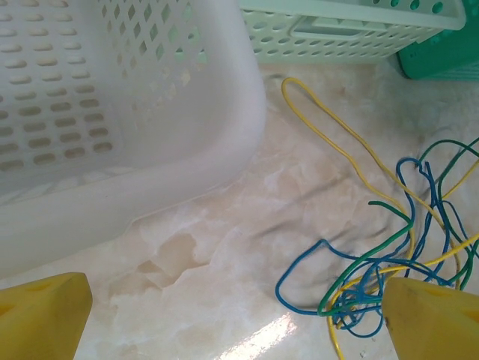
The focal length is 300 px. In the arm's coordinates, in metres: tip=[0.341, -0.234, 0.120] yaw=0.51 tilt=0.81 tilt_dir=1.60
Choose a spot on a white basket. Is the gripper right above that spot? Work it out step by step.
White basket: at (118, 129)
Going straight down, the gripper lands at: (163, 272)
Error right in the image ~ -0.036 m
Error up in the image ~ 0.090 m
Image right, in the arm's axes = (cos(yaw), sin(yaw)) = (cos(0.51), sin(0.51)) = (0.873, 0.488)
Image up, in the arm's axes = (-sin(yaw), cos(yaw)) = (-0.488, 0.873)
Move = error right * image right + error up * image up = -0.036 * (0.873, 0.488) + 0.090 * (-0.488, 0.873) = (-0.075, 0.061) m
Goal = tip + move = (0.341, -0.234) + (-0.075, 0.061) = (0.266, -0.173) m
Length of the move = sqrt((-0.075)**2 + 0.061**2) = 0.097 m
Lined up (within 0.02 m)? 0.097 >= 0.02, so no
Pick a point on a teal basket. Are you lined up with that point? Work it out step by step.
Teal basket: at (447, 56)
Going straight down, the gripper lands at: (163, 272)
Error right in the image ~ 0.245 m
Error up in the image ~ 0.196 m
Image right, in the arm's axes = (cos(yaw), sin(yaw)) = (cos(0.51), sin(0.51)) = (0.873, 0.488)
Image up, in the arm's axes = (-sin(yaw), cos(yaw)) = (-0.488, 0.873)
Move = error right * image right + error up * image up = 0.245 * (0.873, 0.488) + 0.196 * (-0.488, 0.873) = (0.118, 0.291) m
Goal = tip + move = (0.341, -0.234) + (0.118, 0.291) = (0.459, 0.057) m
Length of the move = sqrt(0.118**2 + 0.291**2) = 0.314 m
Lined up (within 0.02 m)? 0.314 >= 0.02, so no
